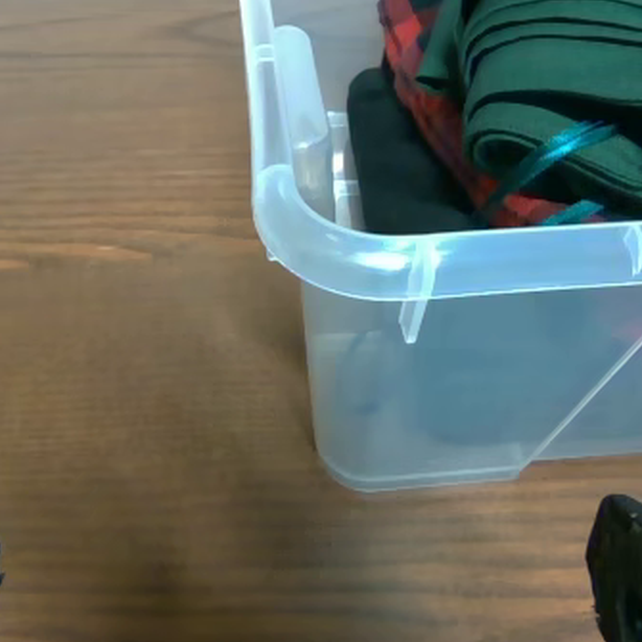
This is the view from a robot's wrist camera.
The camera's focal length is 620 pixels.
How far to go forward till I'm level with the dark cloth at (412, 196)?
Roughly 0.188 m.
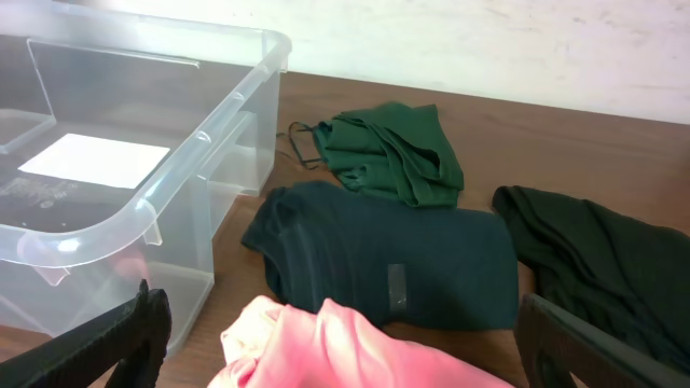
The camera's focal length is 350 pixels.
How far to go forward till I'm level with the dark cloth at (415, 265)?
Roughly 0.143 m.
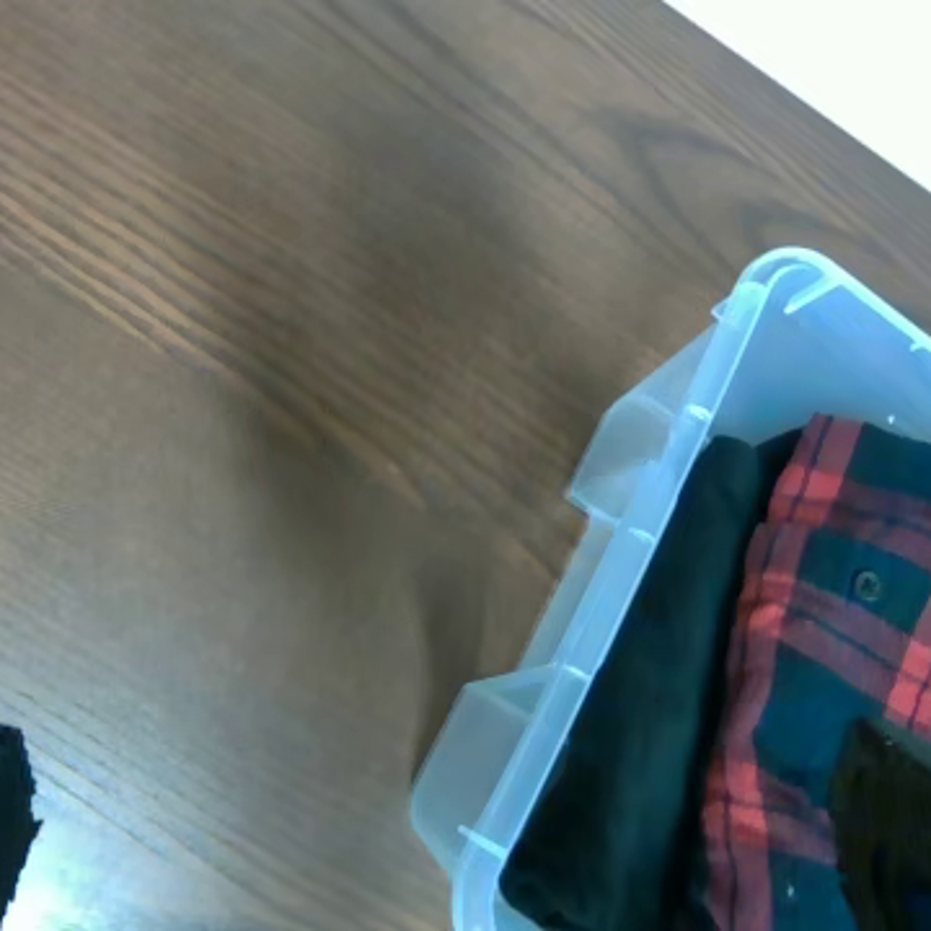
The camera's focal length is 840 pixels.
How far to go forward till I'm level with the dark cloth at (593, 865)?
Roughly 0.147 m.
